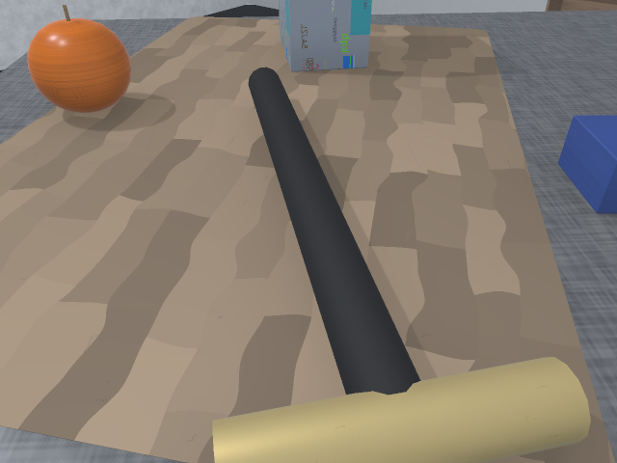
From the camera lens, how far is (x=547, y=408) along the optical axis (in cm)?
14.8

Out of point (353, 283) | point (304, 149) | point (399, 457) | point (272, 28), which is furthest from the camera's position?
point (272, 28)

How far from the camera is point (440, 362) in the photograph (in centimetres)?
19.1

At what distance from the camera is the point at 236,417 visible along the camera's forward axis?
147 mm

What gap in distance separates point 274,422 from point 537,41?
50.9 centimetres

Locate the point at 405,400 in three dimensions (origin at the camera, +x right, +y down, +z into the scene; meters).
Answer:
(0.028, 0.050, 0.147)

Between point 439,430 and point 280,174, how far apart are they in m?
0.163

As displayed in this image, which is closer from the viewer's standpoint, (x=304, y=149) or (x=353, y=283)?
(x=353, y=283)

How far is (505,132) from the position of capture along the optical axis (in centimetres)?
34.7

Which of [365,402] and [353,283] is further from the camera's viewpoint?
[353,283]

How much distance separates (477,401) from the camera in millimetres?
147

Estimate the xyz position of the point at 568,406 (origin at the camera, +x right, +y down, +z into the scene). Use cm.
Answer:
(7.7, 5.2, 14.9)

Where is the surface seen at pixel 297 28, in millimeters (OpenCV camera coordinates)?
(-9, -172, 425)

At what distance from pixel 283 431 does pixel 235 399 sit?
0.142ft

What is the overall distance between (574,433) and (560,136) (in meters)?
0.247

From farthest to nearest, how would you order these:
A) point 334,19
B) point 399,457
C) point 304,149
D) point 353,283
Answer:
1. point 334,19
2. point 304,149
3. point 353,283
4. point 399,457

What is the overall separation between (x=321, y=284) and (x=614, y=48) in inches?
18.31

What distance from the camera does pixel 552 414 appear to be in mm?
148

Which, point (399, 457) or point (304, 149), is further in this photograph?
point (304, 149)

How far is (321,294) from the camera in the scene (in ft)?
0.637

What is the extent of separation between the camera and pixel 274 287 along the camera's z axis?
22.5 centimetres

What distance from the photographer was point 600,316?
0.209 m

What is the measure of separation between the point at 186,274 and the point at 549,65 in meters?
0.396
